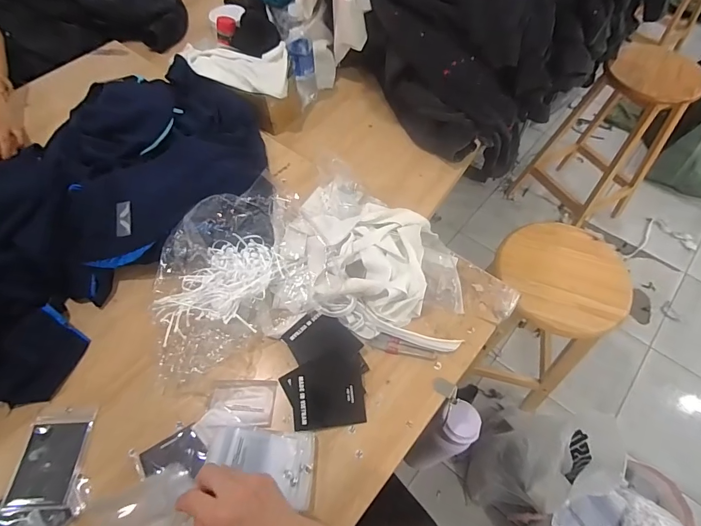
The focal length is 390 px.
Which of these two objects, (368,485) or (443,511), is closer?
(368,485)

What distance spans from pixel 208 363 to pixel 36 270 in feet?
0.985

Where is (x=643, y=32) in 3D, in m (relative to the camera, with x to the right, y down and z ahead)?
(1.568, -1.231, 2.129)

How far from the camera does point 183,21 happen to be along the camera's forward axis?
3.731ft

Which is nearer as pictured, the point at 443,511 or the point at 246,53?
the point at 246,53

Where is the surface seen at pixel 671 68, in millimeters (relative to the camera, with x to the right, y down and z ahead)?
(968, -586, 1201)

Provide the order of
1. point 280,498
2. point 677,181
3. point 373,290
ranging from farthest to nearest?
point 677,181
point 373,290
point 280,498

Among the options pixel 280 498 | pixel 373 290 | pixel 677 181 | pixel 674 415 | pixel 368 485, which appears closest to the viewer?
pixel 280 498

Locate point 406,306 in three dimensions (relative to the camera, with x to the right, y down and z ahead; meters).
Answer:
(0.085, 0.068, 0.595)

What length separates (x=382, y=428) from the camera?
0.524 metres

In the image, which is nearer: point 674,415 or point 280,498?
point 280,498

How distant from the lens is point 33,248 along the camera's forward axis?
0.586 metres

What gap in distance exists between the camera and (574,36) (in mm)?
812

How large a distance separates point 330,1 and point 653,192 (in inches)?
61.86

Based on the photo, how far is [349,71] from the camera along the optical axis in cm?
103.9

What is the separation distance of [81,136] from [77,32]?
0.559 metres

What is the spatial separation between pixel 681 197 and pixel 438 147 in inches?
57.63

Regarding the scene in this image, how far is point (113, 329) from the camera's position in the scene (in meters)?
0.603

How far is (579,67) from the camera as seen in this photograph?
0.843 metres

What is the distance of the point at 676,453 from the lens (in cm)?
122.8

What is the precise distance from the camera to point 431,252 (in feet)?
2.132

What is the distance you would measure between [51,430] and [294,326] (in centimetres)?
35.9

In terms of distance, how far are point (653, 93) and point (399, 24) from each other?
2.635ft
